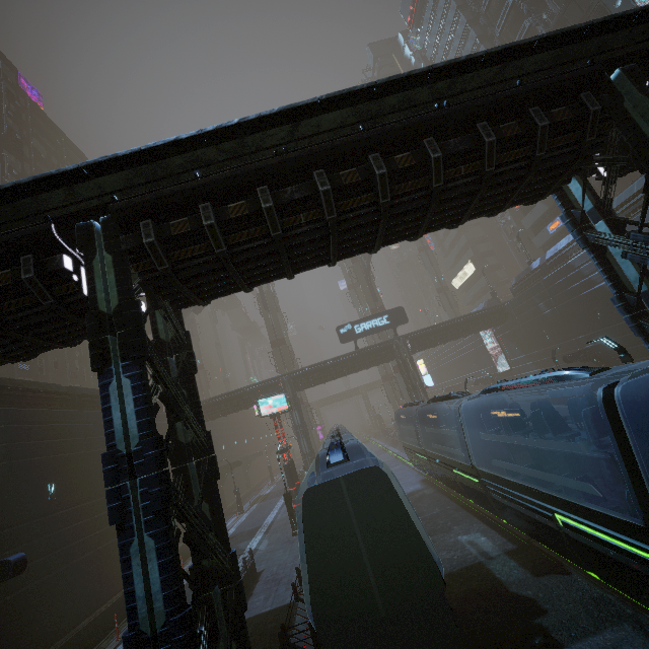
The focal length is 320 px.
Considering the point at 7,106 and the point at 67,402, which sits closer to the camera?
the point at 67,402

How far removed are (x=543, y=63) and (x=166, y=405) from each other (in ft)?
39.4

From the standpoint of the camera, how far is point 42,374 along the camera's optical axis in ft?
112

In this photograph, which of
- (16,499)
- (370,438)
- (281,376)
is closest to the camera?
(16,499)

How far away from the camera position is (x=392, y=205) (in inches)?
314

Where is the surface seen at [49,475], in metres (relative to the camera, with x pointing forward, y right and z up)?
(18.91, -16.04, -8.77)

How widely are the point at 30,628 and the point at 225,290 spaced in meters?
20.1

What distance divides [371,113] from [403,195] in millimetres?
1970

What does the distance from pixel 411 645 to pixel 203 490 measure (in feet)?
17.7

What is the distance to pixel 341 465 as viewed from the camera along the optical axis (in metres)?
14.6

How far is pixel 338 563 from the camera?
6.86 meters

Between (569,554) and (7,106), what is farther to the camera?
(7,106)

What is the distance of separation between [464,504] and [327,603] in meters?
16.0

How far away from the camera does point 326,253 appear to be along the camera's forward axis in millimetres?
9047

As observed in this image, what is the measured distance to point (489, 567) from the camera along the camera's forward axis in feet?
41.0

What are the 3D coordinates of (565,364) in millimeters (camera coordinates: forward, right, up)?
(31141, 23112, -3844)

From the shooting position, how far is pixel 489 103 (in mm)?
7609

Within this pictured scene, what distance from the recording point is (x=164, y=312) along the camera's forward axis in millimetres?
8977

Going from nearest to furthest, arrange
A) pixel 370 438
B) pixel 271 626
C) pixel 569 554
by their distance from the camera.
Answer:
pixel 569 554, pixel 271 626, pixel 370 438

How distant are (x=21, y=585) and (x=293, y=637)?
15.5m

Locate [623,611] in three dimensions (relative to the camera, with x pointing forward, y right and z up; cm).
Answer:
(862, 793, -763)

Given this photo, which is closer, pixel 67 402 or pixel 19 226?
pixel 19 226

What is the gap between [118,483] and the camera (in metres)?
6.12
